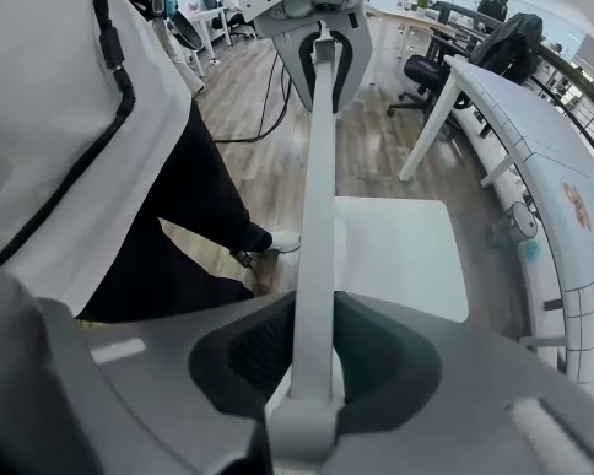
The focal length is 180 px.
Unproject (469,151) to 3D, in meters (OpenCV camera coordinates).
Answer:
(1.452, -0.673, 1.058)

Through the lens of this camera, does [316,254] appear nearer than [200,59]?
Yes

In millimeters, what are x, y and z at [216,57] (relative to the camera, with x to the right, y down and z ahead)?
(-1473, -2903, 2122)

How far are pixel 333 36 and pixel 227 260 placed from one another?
1.005m

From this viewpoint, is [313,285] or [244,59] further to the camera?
[244,59]

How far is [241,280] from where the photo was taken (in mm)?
942

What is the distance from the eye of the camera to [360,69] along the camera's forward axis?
0.140 meters

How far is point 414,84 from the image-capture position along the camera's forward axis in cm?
142.8

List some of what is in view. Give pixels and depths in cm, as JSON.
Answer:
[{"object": "rail", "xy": [317, 203], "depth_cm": 11.9}]

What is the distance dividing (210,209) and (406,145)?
139.7 centimetres

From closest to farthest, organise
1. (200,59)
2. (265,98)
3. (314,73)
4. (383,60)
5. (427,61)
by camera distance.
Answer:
(314,73) < (427,61) < (265,98) < (383,60) < (200,59)

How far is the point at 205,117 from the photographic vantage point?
144.5cm

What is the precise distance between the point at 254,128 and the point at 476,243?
1.797 m

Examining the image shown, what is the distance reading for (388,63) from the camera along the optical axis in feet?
5.453

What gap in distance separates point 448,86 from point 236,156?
1.309 meters

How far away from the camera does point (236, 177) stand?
3.798 ft

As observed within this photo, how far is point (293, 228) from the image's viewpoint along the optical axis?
3.310 feet

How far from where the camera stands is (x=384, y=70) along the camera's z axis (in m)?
1.584
